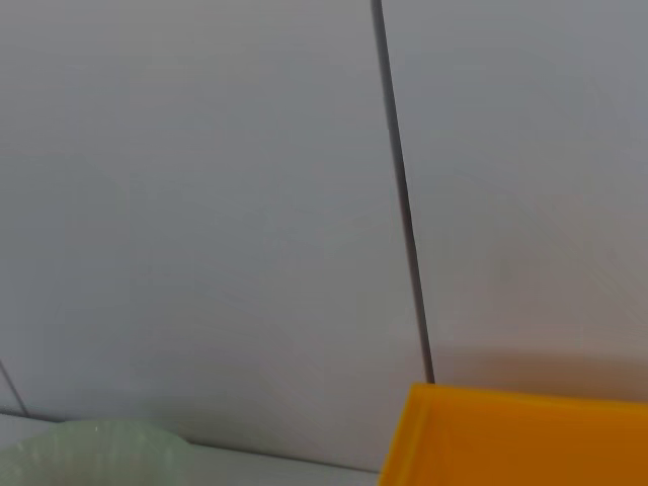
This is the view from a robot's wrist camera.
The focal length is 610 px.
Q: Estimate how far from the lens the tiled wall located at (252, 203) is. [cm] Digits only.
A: 37
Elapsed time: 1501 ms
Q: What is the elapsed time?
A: 1501 ms
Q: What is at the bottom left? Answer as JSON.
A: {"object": "pale green, rounded, translucent-looking item"}
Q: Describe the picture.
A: A slightly blurry close view of a pale grey-white wall with dark seams, with part of an orange, box-like object at the lower right and a pale green rounded item at the lower left.
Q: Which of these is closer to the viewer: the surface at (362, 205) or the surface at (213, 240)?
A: surface at (362, 205)
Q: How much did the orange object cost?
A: Can't tell from the photo.
